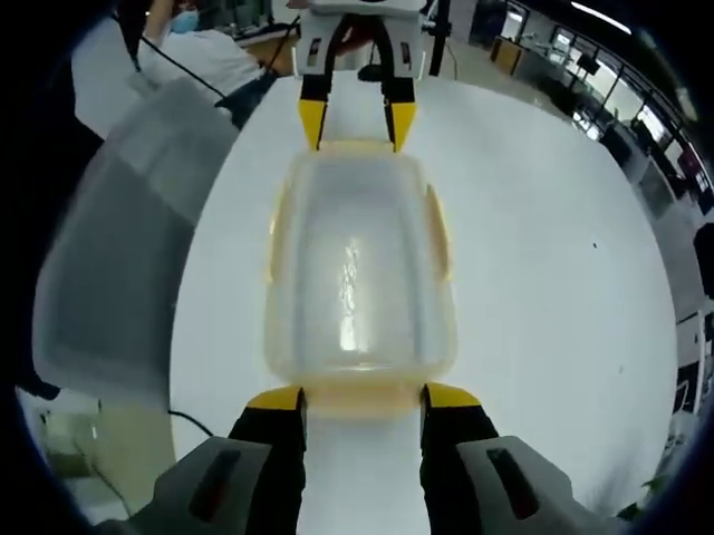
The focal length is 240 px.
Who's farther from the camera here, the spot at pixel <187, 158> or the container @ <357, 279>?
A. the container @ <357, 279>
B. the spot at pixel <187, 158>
B
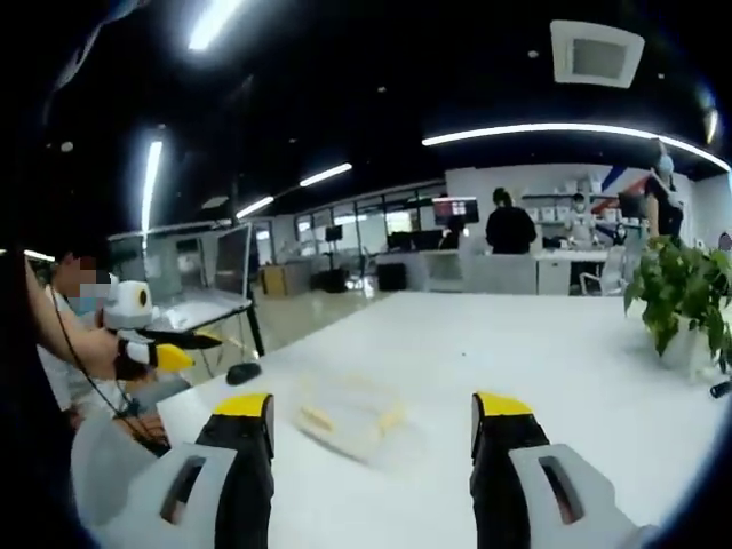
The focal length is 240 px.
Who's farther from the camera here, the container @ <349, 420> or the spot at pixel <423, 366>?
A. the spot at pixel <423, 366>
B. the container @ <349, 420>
A
